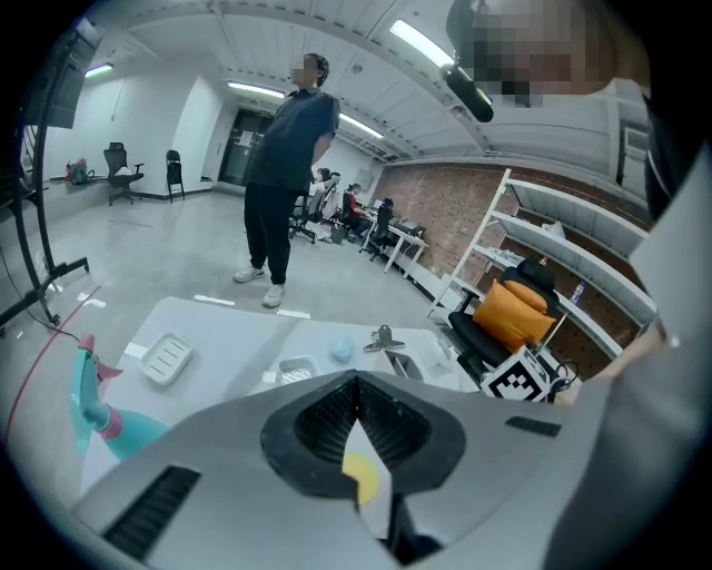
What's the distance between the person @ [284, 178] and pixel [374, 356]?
Approx. 0.98 meters.

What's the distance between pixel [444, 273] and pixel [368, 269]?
Approx. 1.25 meters.

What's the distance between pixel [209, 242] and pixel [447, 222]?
Approx. 3.44 meters.

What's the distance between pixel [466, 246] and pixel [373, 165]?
Approx. 4.01 meters.

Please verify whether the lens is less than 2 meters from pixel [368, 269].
No.

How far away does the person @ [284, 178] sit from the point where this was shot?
Approx. 0.79 meters.

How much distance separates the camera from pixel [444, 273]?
Approx. 2.56 meters.

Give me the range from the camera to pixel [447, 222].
Approx. 2.61 meters.

